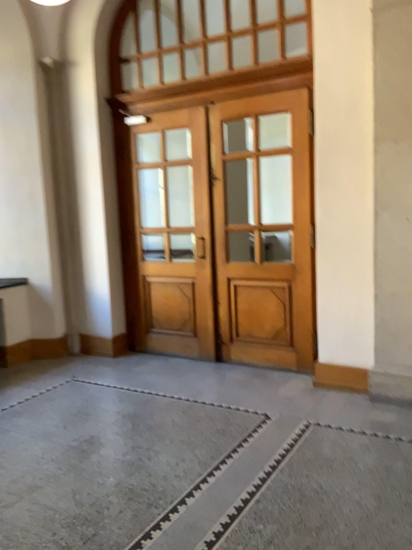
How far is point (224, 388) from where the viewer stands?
4.42 m

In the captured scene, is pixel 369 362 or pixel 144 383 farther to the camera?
pixel 144 383

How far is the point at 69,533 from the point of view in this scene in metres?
2.55

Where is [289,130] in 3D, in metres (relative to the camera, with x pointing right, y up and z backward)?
(0.76, 1.30, -4.50)

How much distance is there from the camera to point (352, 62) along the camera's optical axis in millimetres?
3934

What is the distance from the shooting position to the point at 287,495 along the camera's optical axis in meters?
2.76

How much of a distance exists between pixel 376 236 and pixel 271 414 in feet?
5.29

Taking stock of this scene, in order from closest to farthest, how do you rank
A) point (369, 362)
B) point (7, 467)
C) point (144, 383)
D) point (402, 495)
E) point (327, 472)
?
point (402, 495)
point (327, 472)
point (7, 467)
point (369, 362)
point (144, 383)

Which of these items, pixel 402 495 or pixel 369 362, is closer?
pixel 402 495

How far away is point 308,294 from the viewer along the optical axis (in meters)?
4.67

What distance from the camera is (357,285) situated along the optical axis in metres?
4.20

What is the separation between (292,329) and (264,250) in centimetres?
82

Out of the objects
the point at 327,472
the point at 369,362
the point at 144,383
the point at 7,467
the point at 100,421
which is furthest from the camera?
the point at 144,383

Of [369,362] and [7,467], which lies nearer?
[7,467]

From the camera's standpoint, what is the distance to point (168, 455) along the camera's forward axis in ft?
10.7

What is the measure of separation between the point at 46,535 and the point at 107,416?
1.39 m

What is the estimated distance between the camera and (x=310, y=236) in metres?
4.48

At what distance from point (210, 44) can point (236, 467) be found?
386 centimetres

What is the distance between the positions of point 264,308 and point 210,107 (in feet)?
6.71

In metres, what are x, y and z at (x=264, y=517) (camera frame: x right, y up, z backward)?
(0.30, -1.24, -2.60)

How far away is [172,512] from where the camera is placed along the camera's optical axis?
2.68m

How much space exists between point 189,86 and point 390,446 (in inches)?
145

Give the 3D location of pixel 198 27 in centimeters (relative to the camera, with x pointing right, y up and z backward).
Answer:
(-7, 245, -491)
